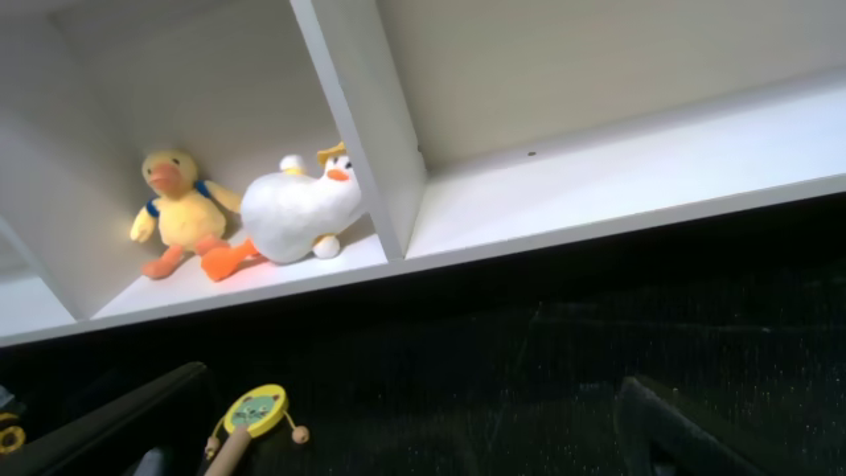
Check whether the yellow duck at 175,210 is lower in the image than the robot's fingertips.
no
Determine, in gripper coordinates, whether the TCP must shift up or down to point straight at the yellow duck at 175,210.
down
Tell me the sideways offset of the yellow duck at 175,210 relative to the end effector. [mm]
left: 259
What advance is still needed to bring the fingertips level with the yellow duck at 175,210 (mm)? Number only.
328
